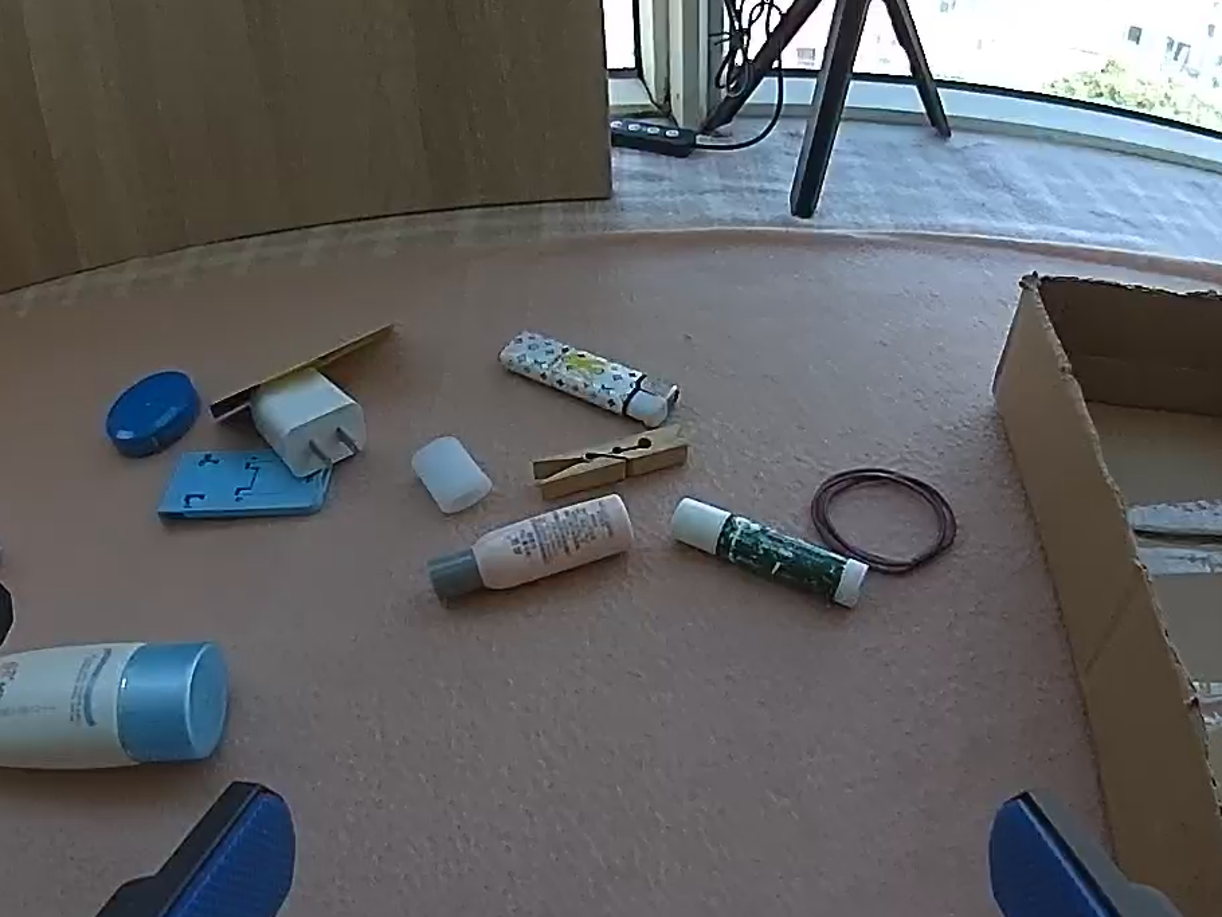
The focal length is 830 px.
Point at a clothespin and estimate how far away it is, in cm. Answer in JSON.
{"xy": [570, 473], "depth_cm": 30.6}
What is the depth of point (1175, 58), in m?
0.496
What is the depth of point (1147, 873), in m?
0.191
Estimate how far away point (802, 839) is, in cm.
22.9
